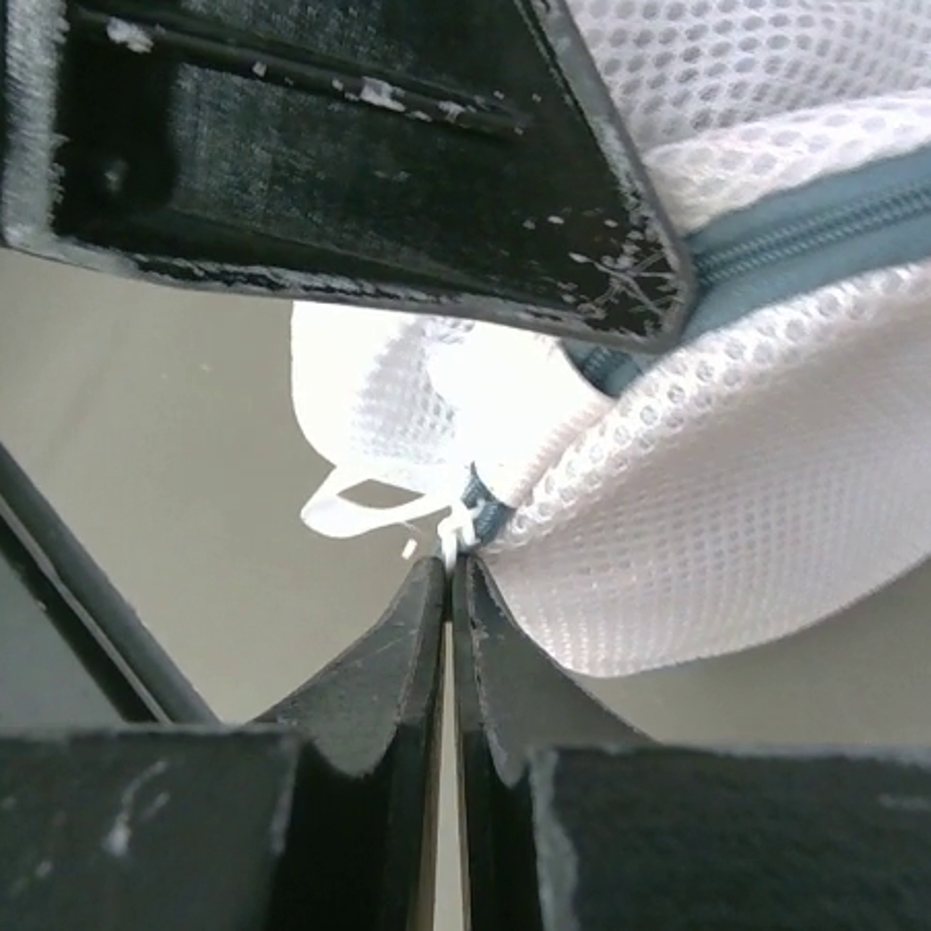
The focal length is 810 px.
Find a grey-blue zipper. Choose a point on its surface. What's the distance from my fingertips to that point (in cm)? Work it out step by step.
Where the fingertips would meet: pixel (450, 577), depth ≈ 14.9 cm
Grey-blue zipper: pixel (884, 203), depth ≈ 10.4 cm
Forward = object depth − fingertip depth = 10.4 − 14.9 = -4.5 cm
Right of the fingertips ≈ 5.7 cm
Down from the fingertips ≈ -5.4 cm
Straight-line distance = √(forward² + right² + down²) = √((-4.5)² + 5.7² + (-5.4)²) = 9.0 cm
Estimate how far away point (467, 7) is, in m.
0.089
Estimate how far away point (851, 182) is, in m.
0.105
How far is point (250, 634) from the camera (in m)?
0.330
